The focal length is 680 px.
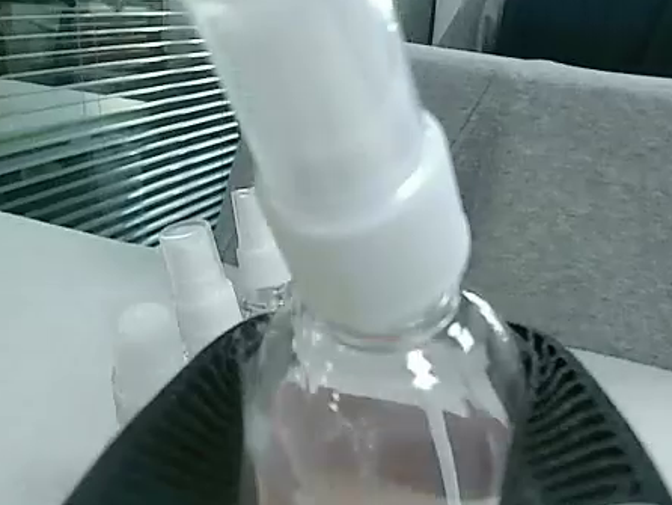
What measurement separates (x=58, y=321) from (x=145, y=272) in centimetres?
9.9

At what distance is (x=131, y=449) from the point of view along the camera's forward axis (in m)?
0.10

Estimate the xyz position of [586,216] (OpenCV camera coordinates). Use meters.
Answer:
(0.168, -0.024, 0.443)

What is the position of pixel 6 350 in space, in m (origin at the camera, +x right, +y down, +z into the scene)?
(-0.218, 0.065, 0.481)

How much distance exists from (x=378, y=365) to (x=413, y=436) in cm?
1.2

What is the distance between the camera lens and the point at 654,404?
45.0cm

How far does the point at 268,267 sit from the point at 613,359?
308 mm

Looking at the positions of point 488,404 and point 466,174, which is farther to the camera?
point 466,174

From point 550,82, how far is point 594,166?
0.201 feet

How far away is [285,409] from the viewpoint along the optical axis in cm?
10.3

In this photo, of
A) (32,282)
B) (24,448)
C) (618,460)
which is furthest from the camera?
(32,282)

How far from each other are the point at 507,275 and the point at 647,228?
0.11m

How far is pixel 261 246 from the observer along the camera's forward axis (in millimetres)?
301

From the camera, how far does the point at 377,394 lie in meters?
0.10

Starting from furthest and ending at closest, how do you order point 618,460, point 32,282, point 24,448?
point 32,282 → point 24,448 → point 618,460

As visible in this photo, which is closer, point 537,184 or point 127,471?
point 127,471

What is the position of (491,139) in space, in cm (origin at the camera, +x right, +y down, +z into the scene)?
(10.4, -7.6, 44.5)

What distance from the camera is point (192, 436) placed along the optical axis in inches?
3.94

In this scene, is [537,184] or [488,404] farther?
[537,184]

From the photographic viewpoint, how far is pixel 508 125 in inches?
17.16

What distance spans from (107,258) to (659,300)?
1.504 ft

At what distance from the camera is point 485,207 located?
474 millimetres

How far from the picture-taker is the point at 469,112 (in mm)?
445
